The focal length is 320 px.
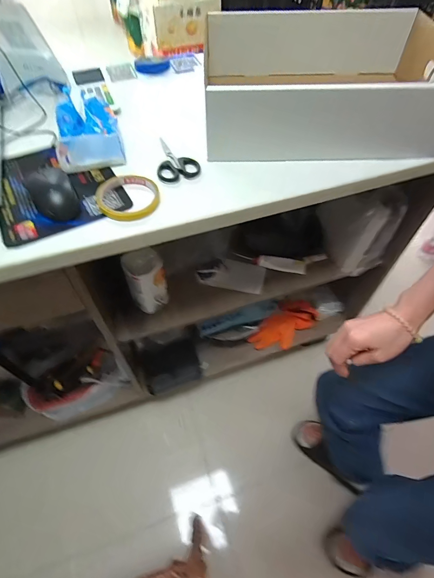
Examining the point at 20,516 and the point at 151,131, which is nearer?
the point at 151,131

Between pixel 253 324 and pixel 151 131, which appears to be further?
pixel 253 324

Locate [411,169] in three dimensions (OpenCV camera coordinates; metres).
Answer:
(0.312, -0.191, 0.526)

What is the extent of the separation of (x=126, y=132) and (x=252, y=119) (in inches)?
15.07

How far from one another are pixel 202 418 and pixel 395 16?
1.293 meters

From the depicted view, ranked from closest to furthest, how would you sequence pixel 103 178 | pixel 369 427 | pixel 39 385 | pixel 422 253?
pixel 103 178, pixel 369 427, pixel 39 385, pixel 422 253

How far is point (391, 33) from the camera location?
663mm

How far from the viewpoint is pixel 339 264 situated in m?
0.838

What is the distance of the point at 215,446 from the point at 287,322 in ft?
1.937

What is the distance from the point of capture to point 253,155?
1.717 feet

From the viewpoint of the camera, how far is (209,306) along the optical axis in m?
0.793

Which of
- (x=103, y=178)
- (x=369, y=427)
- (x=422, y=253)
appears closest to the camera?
(x=103, y=178)

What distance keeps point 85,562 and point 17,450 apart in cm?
37.5

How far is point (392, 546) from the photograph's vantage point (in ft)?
1.606

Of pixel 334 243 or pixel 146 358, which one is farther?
pixel 146 358

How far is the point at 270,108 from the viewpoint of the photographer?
18.28 inches

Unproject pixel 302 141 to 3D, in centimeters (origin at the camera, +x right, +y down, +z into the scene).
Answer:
(13.3, -22.7, 50.6)

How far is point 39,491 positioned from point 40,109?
40.23 inches

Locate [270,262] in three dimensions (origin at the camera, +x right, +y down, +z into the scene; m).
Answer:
(0.138, -0.067, 0.839)

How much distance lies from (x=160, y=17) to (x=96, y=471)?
6.870ft

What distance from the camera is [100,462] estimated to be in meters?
1.095

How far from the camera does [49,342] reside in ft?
2.931

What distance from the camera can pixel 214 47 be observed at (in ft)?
2.158
